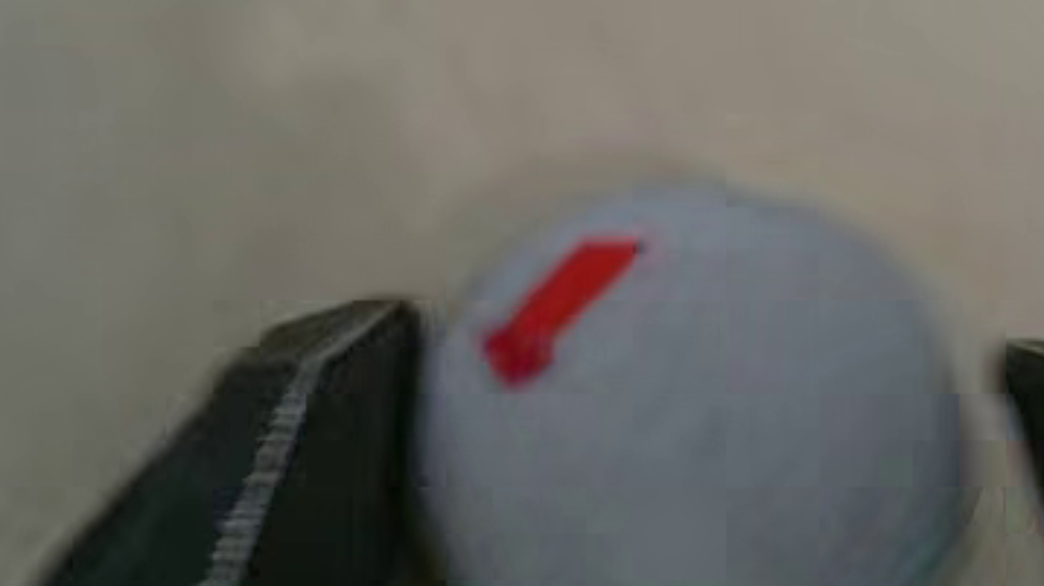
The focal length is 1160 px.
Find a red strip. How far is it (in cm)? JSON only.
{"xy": [520, 348], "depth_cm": 9.2}
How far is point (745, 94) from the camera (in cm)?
12.5
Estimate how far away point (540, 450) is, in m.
0.088
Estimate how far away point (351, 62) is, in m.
0.118
